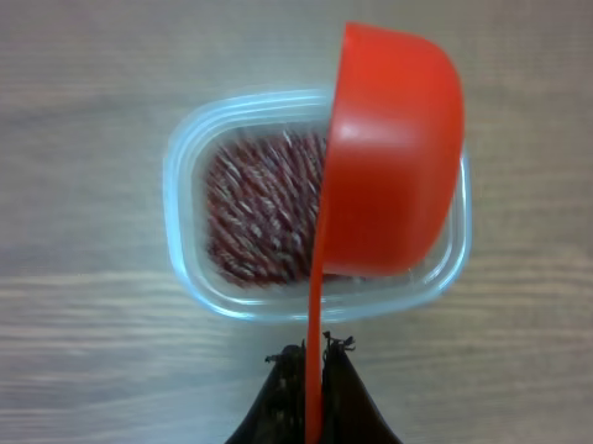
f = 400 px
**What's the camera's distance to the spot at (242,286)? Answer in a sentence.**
The distance between the lens and the spot at (242,286) is 0.233 m.

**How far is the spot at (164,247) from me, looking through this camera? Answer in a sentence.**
The spot at (164,247) sits 0.276 m from the camera.

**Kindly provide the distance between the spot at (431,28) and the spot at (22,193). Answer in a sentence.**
Measured in 3D, the distance from the spot at (431,28) to the spot at (22,193) is 0.297 m.

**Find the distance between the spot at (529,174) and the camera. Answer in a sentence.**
The distance between the lens and the spot at (529,174) is 0.280 m.

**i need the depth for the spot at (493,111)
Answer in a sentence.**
From the viewpoint of this photo, the spot at (493,111) is 0.277 m away.

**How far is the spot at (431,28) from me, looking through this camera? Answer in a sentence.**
The distance between the camera and the spot at (431,28) comes out to 0.273 m.

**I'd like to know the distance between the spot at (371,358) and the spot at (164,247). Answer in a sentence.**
Taking depth into account, the spot at (371,358) and the spot at (164,247) are 0.163 m apart.

